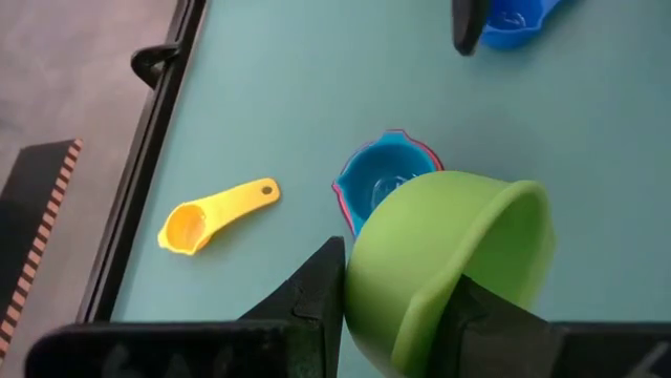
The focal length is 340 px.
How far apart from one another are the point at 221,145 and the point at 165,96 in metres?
0.125

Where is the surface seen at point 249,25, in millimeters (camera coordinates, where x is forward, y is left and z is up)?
(463, 123, 228)

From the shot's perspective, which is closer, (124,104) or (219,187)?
(219,187)

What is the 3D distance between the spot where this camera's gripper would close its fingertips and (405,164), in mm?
178

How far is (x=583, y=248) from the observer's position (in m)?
0.256

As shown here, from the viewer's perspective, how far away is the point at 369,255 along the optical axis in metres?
0.082

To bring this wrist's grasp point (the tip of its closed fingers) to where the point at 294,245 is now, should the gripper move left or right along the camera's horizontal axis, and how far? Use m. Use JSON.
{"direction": "left", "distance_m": 0.053}

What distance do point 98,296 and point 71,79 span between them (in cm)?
257.9

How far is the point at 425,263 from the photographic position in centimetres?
7.3

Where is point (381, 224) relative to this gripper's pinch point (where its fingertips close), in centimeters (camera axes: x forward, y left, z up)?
(-2.3, -0.1, 1.1)

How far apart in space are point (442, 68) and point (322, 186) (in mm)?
173

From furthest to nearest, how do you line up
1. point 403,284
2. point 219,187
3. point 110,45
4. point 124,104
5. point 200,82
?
point 110,45, point 124,104, point 200,82, point 219,187, point 403,284

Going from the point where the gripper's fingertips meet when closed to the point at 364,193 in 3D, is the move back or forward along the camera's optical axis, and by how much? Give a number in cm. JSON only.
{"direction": "forward", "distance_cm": 17.0}

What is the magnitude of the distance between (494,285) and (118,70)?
259.1 cm

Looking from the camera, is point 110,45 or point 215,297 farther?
point 110,45

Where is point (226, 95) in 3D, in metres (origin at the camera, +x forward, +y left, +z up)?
(0.428, 0.141, 0.123)

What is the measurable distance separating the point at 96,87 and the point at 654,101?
2.641 m

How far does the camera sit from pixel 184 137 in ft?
1.400

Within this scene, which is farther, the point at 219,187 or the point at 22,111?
the point at 22,111

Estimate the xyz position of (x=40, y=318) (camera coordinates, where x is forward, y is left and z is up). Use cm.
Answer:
(160.2, 142.1, -60.1)

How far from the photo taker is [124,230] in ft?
1.266

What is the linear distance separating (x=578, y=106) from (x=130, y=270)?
0.480 m

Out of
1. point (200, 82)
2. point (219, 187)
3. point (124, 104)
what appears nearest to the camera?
point (219, 187)

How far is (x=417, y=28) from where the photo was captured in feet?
1.229

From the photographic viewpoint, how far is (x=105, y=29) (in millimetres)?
2340

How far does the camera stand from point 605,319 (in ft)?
0.778

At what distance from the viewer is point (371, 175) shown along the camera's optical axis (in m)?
0.285
